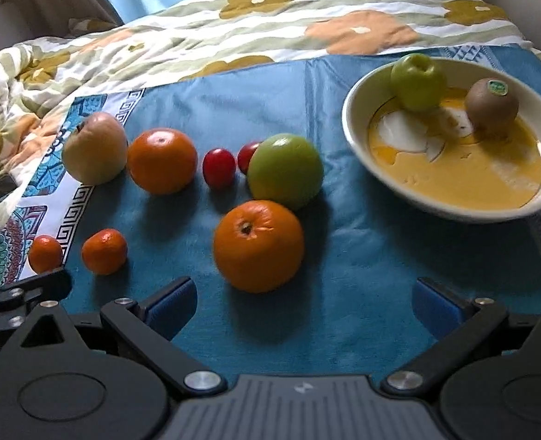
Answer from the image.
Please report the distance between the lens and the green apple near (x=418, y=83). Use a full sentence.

The green apple near (x=418, y=83) appears at a camera distance of 0.259 m.

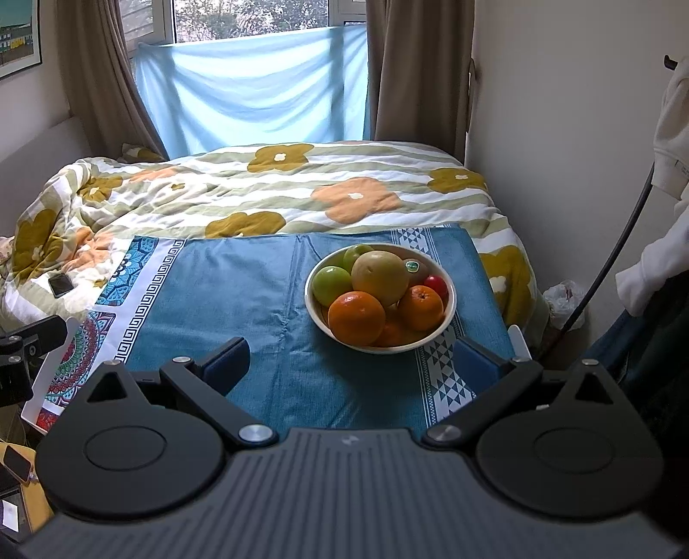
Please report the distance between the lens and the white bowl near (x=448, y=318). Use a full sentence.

The white bowl near (x=448, y=318) appears at a camera distance of 0.383 m.

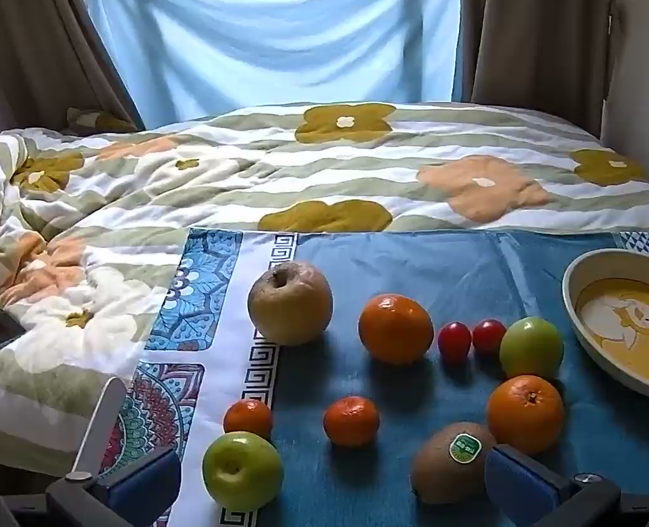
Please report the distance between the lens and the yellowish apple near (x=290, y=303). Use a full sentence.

The yellowish apple near (x=290, y=303) appears at a camera distance of 0.382 m.

